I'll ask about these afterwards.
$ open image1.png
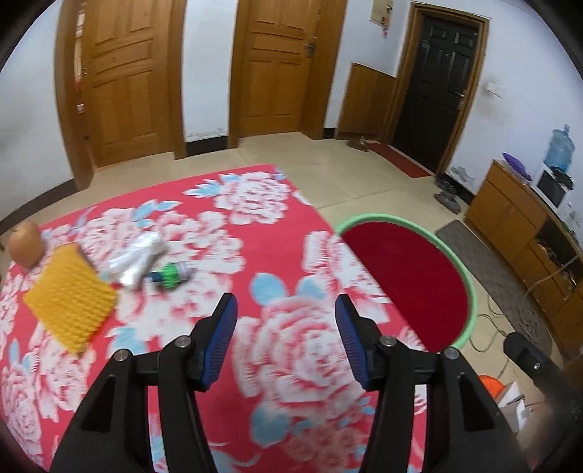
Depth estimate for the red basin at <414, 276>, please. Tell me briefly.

0.357 m from the camera.

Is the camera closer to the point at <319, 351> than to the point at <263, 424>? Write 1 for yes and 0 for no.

0

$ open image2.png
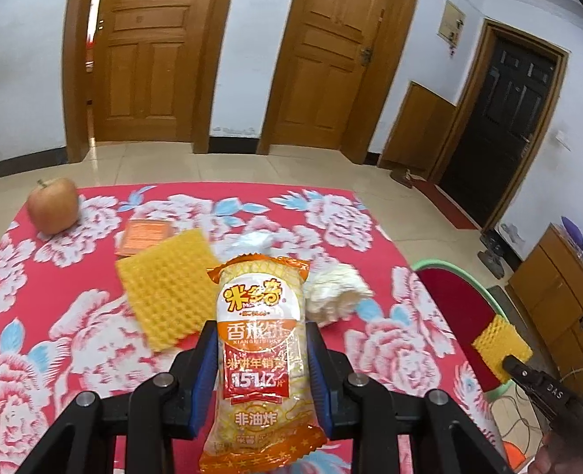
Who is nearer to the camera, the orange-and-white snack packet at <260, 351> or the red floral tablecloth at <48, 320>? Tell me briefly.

Looks like the orange-and-white snack packet.

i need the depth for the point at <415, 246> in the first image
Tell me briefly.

About 0.347 m from the camera.

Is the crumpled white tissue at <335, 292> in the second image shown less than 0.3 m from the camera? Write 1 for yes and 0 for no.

1

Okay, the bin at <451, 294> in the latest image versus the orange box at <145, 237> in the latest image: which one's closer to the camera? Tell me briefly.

The orange box is the nearer one.

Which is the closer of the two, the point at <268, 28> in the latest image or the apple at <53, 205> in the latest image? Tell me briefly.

The apple at <53, 205> in the latest image is nearer.

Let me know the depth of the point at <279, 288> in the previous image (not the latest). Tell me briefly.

Close to 0.215 m.

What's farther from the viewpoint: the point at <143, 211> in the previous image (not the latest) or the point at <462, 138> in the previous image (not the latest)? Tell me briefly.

Looks like the point at <462, 138> in the previous image (not the latest).

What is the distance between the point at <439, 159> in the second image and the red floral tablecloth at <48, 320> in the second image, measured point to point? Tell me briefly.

Roughly 3.060 m.

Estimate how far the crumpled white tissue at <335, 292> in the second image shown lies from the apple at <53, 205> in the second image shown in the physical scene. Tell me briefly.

Somewhere around 0.297 m.

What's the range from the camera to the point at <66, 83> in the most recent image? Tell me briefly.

0.982 m or so.

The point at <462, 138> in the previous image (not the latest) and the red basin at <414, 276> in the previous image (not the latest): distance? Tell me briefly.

That's roughly 2.182 m.

